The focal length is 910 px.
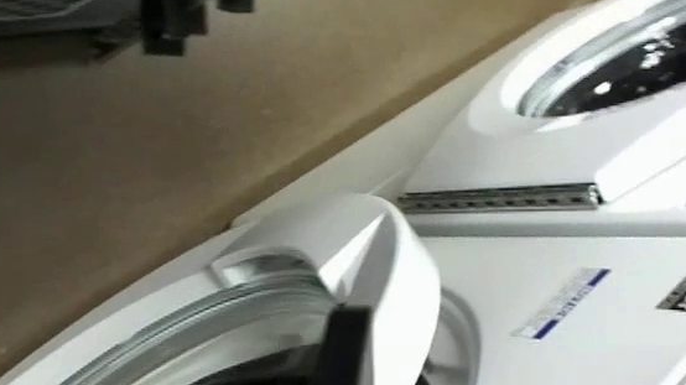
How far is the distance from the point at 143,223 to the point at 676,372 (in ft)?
2.39

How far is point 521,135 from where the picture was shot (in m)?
0.79

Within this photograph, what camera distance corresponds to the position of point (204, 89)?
1099 mm

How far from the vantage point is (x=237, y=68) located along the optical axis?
111.9cm

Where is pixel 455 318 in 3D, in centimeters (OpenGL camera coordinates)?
(7.7, -8.7, -61.8)

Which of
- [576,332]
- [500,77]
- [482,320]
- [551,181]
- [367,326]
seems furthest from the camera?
[500,77]

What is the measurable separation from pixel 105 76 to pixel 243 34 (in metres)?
0.17

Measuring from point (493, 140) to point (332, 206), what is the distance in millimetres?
189

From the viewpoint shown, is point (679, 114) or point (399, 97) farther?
point (399, 97)

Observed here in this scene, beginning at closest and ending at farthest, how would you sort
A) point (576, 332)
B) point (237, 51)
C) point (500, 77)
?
point (576, 332) < point (500, 77) < point (237, 51)

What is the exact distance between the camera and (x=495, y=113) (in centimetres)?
87.5

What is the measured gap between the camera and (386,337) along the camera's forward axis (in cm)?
48.5

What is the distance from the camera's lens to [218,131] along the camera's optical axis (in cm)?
110.2

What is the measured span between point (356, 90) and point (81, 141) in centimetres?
35.2

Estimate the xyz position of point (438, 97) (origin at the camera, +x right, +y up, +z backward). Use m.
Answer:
(0.129, 0.127, -1.213)

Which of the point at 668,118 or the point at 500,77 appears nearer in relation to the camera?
the point at 668,118

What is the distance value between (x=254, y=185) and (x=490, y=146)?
39.4 centimetres

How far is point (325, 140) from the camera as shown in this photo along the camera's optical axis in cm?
117.0

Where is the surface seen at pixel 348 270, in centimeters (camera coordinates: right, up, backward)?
(0.4, -5.3, -61.4)

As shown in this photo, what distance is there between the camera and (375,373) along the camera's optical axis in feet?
1.53

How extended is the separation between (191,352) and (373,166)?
0.44 metres

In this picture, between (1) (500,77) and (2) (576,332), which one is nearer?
(2) (576,332)

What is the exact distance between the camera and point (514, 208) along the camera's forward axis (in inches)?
28.70
